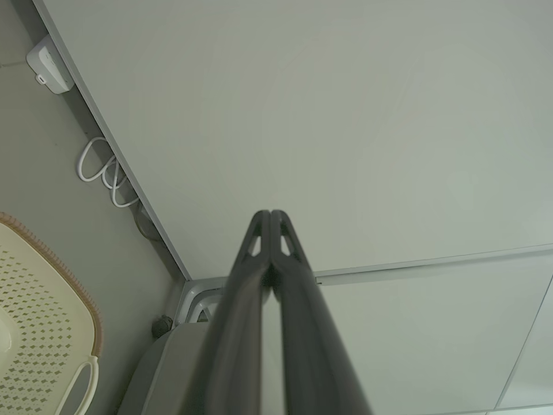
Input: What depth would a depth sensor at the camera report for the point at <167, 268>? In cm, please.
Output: 95.2 cm
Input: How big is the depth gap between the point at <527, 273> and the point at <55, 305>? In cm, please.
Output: 42.3 cm
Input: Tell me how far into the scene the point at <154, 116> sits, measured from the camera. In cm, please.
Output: 61.6 cm
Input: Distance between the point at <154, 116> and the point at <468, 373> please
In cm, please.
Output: 157.5 cm
